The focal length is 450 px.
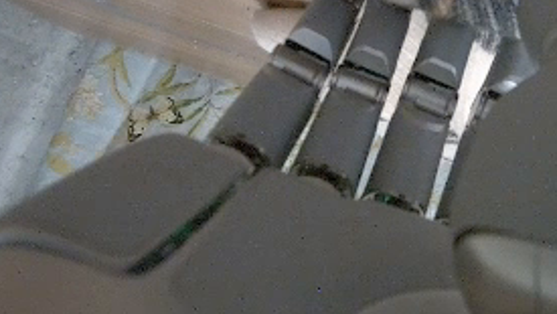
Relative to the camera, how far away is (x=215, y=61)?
60.9 cm

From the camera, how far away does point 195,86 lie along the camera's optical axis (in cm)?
79.2

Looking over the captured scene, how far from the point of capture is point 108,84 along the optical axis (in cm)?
81.6

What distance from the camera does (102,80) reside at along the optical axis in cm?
81.9

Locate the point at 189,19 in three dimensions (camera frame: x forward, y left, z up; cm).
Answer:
(42.4, 7.2, 11.1)

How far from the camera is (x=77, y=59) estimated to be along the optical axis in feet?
2.71

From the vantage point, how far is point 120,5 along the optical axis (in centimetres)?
46.8

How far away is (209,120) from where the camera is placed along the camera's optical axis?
30.83 inches

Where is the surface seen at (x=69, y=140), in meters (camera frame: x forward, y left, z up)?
(0.818, 0.293, 0.030)

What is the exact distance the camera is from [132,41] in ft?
2.26

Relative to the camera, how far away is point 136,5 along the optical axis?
1.447ft
